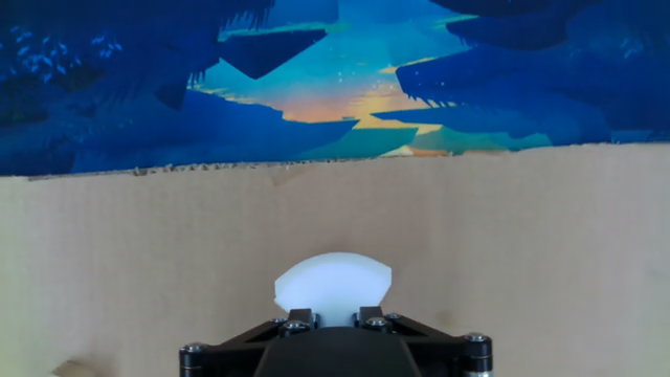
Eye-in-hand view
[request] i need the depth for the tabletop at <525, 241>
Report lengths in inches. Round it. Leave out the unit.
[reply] 12
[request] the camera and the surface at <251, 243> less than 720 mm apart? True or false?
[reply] True.
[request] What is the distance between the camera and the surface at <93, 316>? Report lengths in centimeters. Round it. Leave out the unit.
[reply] 30
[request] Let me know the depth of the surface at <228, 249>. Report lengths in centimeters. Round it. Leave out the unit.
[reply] 30
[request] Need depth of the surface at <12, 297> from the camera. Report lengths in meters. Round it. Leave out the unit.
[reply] 0.30
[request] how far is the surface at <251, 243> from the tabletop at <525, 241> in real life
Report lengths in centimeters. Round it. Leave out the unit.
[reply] 18
